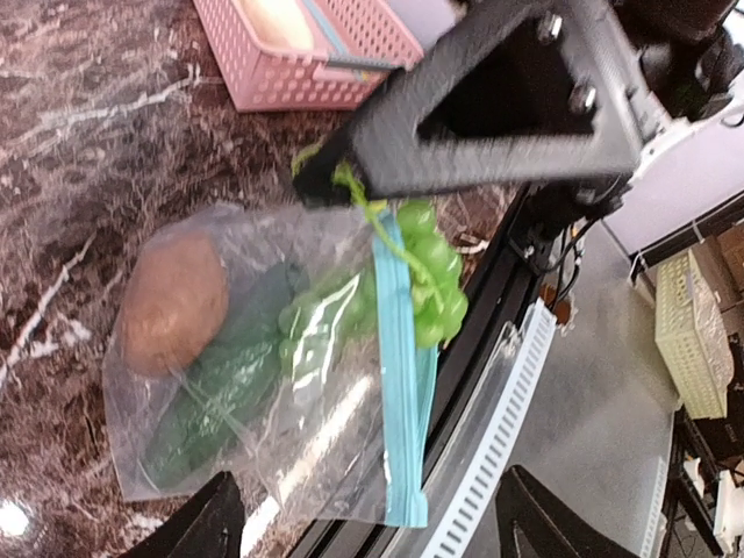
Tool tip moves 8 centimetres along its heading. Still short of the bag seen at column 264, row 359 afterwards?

Yes

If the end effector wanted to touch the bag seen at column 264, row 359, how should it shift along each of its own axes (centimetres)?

The TCP reaches the bag seen at column 264, row 359 after a tool-frame translation of 5.8 centimetres left, 4.2 centimetres down and 11.7 centimetres forward.

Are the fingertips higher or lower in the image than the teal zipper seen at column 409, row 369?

The fingertips are lower in the image.

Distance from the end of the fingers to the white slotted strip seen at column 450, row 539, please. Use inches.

Around 9.4 inches, I'd say.

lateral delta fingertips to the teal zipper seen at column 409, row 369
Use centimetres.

1.6 centimetres right to line up with the teal zipper seen at column 409, row 369.

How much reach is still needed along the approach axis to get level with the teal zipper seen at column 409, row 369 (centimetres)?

Looks like 6.5 centimetres.

